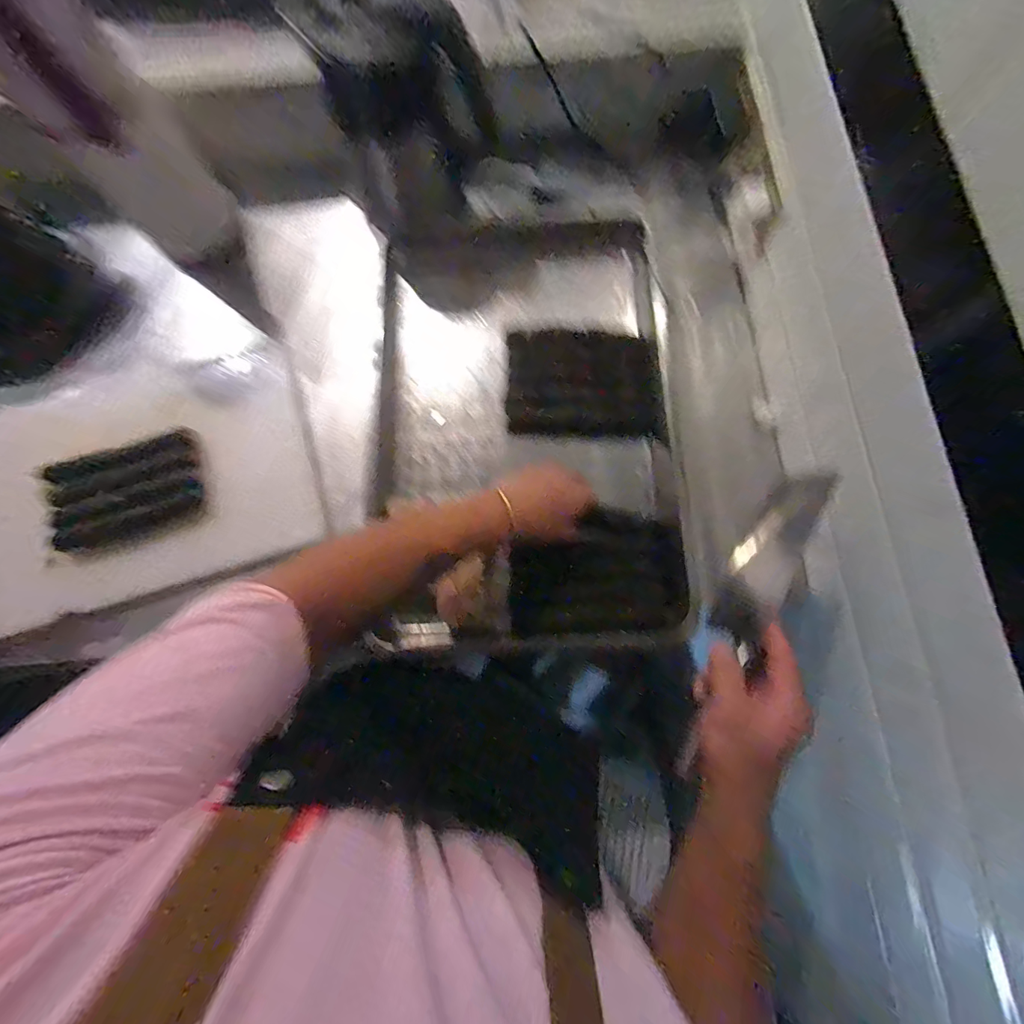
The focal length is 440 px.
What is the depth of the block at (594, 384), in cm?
60.0
